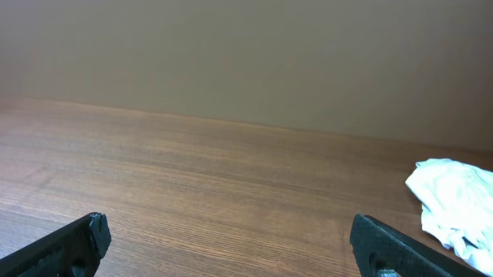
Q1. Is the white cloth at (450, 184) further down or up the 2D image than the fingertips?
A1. up

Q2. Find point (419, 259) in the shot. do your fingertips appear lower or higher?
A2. higher

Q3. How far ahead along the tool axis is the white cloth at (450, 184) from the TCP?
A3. about 23.4 cm

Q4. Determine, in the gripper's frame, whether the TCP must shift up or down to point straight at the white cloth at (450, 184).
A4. down

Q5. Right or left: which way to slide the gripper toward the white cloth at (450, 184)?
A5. right

